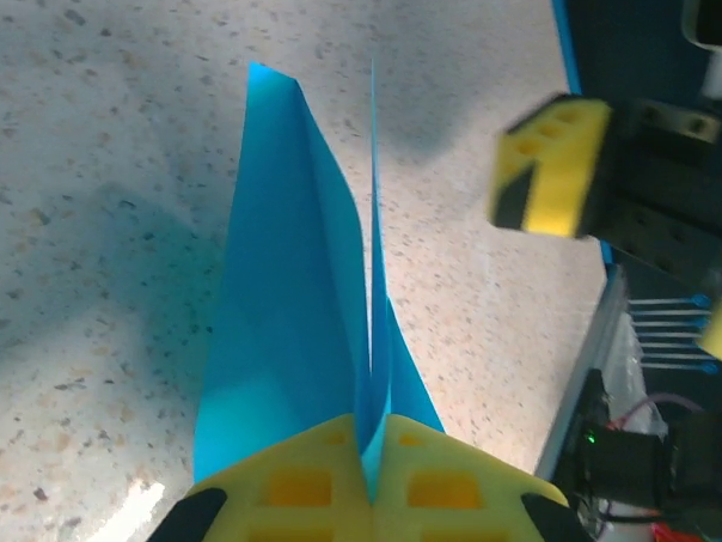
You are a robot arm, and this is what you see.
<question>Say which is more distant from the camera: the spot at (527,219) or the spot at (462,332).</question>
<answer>the spot at (462,332)</answer>
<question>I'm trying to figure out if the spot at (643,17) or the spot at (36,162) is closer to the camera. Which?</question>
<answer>the spot at (36,162)</answer>
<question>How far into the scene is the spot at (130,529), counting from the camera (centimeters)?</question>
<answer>roughly 13.0 cm</answer>
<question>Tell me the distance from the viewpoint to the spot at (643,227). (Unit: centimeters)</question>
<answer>roughly 19.7 cm</answer>
